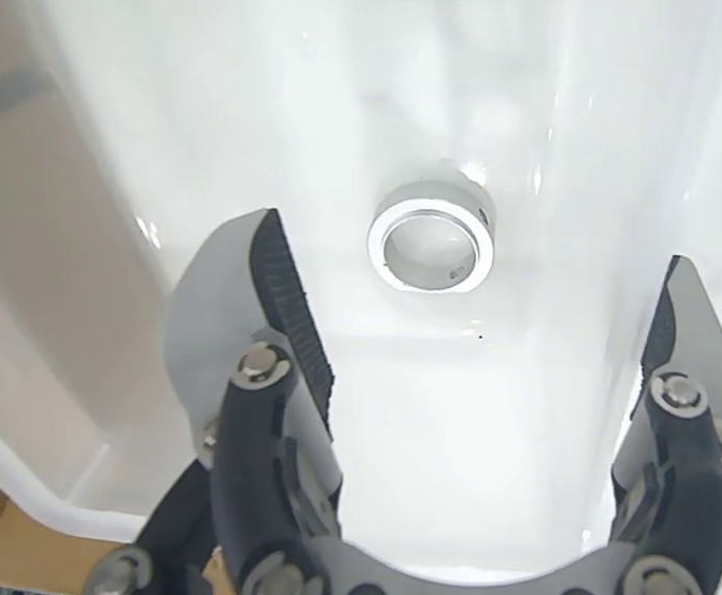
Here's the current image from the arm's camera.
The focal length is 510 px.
Q1. Tell me: the spot at [209, 538] or the spot at [62, 555], which is nearer the camera?
A1. I'd say the spot at [209, 538].

Q2. How far into the scene is the spot at [113, 268], counting from the camera? Measure in centimetres.
A2. It's 23.1 cm away.

Q3. Check whether the spot at [22, 314] lies at a greater depth than the spot at [48, 538]. Yes or no?
A3. no

